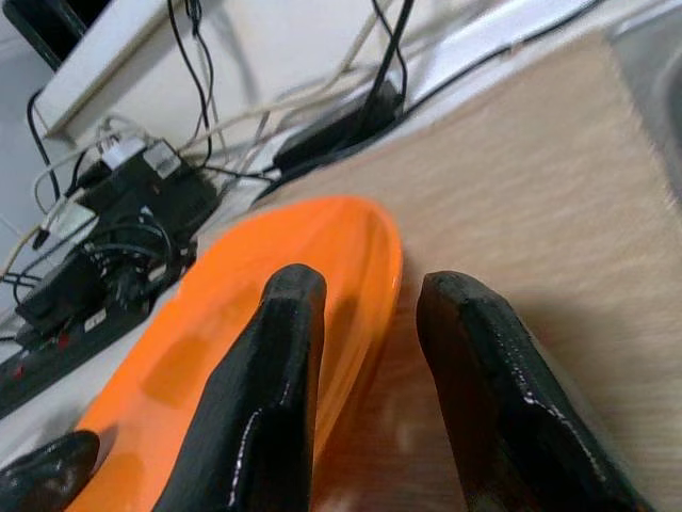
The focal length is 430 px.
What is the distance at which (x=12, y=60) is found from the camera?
64.0 cm

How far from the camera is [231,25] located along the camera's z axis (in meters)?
0.446

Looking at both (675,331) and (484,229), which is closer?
(675,331)

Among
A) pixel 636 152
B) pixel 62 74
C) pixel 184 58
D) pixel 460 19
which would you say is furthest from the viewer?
pixel 62 74

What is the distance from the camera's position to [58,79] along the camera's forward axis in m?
0.558

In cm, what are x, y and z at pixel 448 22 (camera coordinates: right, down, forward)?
(9.5, -20.5, 38.3)

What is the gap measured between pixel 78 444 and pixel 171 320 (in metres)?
0.093

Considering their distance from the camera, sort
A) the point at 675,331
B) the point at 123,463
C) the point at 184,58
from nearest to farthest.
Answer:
the point at 675,331 < the point at 123,463 < the point at 184,58

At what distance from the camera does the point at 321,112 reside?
46.1 cm

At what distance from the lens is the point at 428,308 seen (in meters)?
0.098

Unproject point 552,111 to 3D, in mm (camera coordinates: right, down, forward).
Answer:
(111, -73, 225)

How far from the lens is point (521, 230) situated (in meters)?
0.168

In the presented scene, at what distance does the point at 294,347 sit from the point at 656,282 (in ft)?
0.351

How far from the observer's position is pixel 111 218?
511mm

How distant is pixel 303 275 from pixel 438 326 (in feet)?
0.103

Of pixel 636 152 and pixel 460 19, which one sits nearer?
pixel 636 152

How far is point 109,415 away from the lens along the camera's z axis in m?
0.252

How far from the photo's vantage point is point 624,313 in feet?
0.381

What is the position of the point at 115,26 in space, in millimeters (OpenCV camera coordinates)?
(-253, -249, 471)

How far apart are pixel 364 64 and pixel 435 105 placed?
8.9cm

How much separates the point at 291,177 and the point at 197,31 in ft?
0.508

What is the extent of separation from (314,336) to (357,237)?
0.401ft

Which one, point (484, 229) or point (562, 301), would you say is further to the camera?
point (484, 229)
